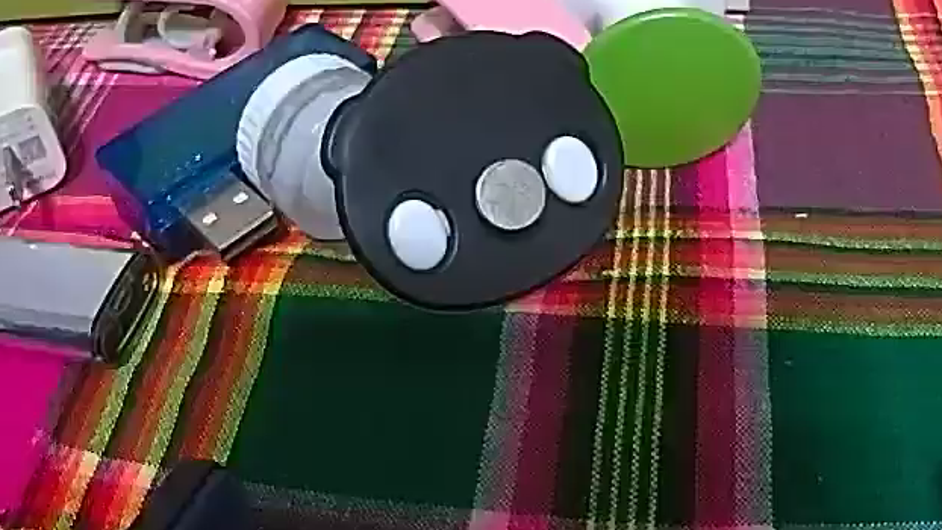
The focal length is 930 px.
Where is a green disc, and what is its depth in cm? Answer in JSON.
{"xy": [680, 88], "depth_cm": 15.3}
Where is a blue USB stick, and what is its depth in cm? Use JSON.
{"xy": [188, 170], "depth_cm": 14.4}
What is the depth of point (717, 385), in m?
0.131
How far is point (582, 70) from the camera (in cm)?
14.3
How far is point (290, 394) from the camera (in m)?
0.129
